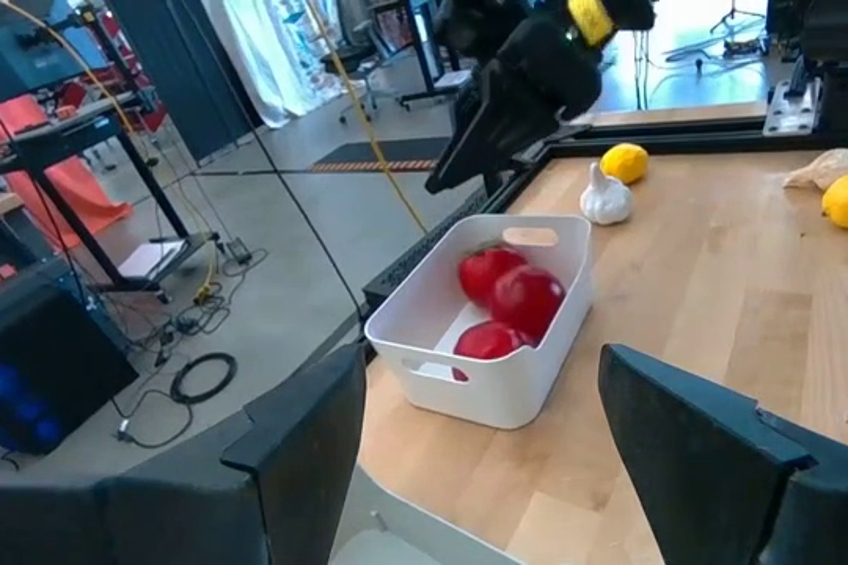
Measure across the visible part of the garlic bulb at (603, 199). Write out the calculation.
Real span ≈ 5.5 cm
Edges: (587, 187), (626, 217)
Apparent span = sqrt((626 - 587)^2 + (217 - 187)^2) = 49 px
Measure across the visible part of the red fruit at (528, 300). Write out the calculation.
Real span ≈ 5.5 cm
Edges: (497, 281), (553, 316)
Apparent span = sqrt((553 - 497)^2 + (316 - 281)^2) = 66 px
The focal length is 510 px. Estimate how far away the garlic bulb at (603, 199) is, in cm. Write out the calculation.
Depth = focal length * real span / apparent span = 510 * 5.5 / 49 = 57.2 cm
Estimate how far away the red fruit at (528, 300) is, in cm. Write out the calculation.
Depth = focal length * real span / apparent span = 510 * 5.5 / 66 = 42.5 cm
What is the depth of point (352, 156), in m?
4.181
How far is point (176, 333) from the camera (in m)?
2.588
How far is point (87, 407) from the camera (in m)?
2.186
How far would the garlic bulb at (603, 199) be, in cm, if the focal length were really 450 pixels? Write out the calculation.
Depth = focal length * real span / apparent span = 450 * 5.5 / 49 = 50.5 cm
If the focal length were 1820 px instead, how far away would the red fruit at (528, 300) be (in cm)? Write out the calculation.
Depth = focal length * real span / apparent span = 1820 * 5.5 / 66 = 151.7 cm
